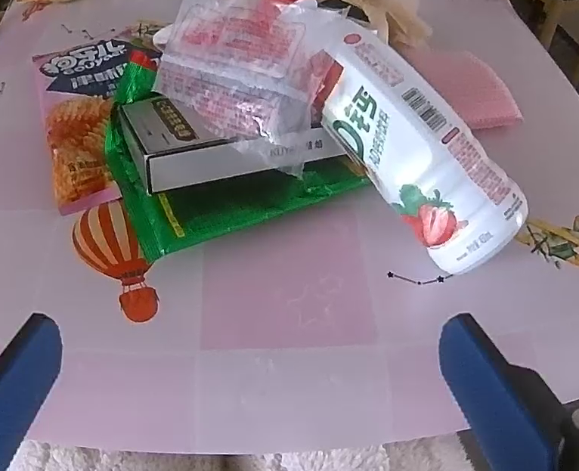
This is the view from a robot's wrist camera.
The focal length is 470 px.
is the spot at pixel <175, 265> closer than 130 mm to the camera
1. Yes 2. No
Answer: 2
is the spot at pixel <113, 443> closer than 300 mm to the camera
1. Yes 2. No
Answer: 1
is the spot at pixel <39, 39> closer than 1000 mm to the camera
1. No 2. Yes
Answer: 2
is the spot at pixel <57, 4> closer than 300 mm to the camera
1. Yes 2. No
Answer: 2
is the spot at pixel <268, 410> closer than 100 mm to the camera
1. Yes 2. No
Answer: 2
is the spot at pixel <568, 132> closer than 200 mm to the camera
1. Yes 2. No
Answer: 2
